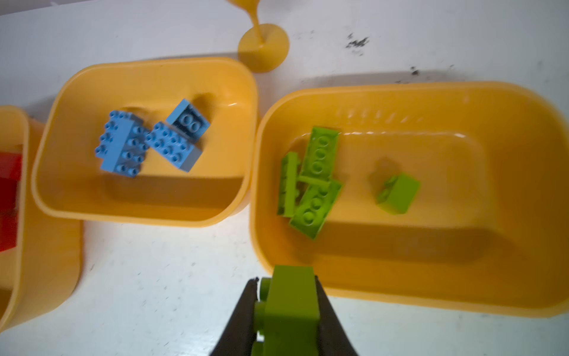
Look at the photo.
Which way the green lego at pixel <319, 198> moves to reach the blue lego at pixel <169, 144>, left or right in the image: left.
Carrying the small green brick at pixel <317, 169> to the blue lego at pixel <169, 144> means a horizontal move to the left in the frame.
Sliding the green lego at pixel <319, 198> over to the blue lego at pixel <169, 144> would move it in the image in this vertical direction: up.
